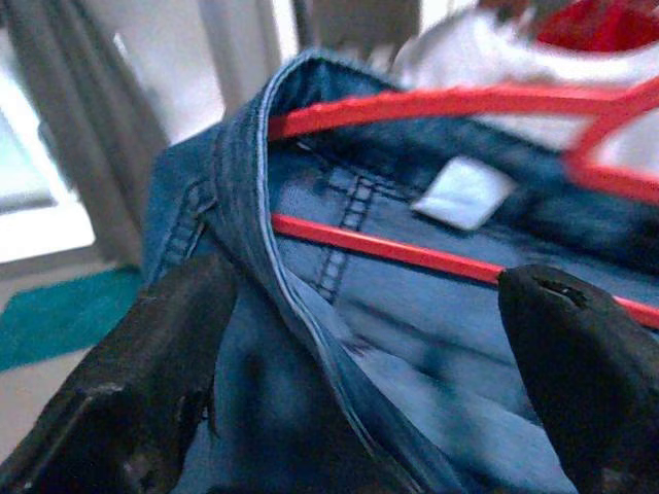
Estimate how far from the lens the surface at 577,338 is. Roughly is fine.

0.07 m

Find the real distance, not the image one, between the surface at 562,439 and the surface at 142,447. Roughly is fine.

0.07 m

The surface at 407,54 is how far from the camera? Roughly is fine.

0.56 m

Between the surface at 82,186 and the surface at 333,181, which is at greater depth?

the surface at 82,186

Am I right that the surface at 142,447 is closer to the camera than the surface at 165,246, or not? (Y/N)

Y

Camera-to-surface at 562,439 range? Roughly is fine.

0.08 m

